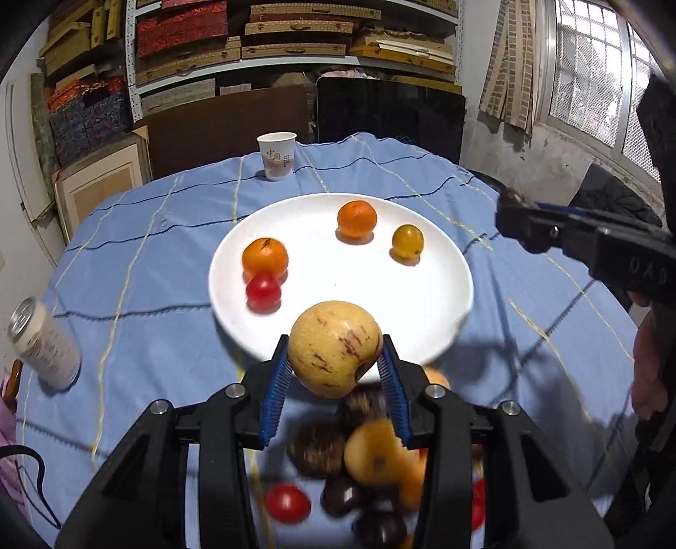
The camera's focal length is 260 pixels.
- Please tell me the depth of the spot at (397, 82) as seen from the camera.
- 42in
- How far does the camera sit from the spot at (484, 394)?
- 7in
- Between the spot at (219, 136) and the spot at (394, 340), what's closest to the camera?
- The spot at (394, 340)
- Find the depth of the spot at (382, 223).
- 13in
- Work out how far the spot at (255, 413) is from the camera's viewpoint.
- 3in
